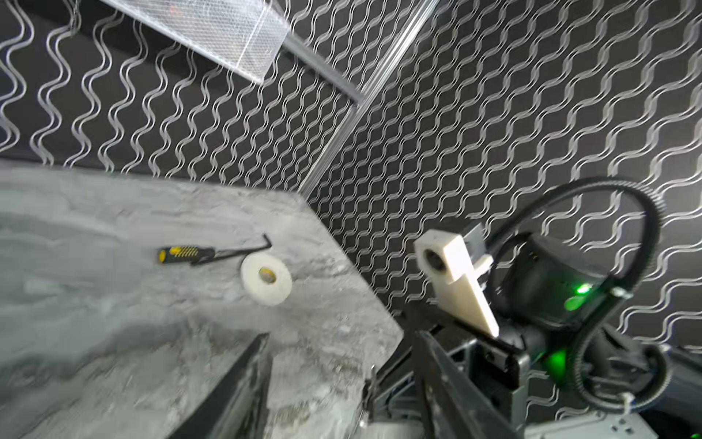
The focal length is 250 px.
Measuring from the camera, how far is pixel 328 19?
1.958 feet

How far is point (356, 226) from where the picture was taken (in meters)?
0.864

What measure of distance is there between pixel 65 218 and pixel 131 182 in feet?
0.461

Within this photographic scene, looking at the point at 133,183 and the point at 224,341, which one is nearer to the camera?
the point at 224,341

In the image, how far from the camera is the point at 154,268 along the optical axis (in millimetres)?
407

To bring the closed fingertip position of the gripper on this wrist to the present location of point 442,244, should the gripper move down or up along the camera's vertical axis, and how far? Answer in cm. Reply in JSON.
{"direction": "up", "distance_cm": 2.5}

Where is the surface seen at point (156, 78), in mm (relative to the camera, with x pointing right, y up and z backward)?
(-362, 228, -471)

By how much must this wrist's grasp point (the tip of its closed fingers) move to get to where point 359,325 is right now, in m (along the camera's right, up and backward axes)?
(0.038, -0.230, -0.521)

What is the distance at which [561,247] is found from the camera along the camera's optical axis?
0.735 ft

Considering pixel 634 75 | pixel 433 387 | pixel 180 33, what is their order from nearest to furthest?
pixel 433 387 < pixel 180 33 < pixel 634 75

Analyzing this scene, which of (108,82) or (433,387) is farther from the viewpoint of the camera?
(108,82)

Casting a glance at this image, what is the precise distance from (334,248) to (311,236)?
88 millimetres

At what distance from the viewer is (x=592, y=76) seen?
1.701 ft

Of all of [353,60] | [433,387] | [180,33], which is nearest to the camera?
[433,387]

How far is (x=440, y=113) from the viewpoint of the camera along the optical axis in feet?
2.305

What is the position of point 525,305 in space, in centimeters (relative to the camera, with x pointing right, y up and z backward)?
(15.9, -8.3, -21.6)

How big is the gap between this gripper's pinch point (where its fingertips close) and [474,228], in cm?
13.7

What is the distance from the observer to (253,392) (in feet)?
0.264

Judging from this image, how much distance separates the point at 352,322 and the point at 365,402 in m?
0.466

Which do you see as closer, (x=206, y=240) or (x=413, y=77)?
(x=206, y=240)

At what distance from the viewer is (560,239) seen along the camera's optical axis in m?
0.540

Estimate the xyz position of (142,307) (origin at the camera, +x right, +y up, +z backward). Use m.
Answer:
(-0.294, -0.139, -0.357)

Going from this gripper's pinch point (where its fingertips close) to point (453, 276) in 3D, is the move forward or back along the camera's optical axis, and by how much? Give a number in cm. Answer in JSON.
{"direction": "forward", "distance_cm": 8.3}

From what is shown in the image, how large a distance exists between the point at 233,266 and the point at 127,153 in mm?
317

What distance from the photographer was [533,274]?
0.212m

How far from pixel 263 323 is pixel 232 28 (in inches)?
18.33

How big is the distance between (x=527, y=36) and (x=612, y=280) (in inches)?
24.45
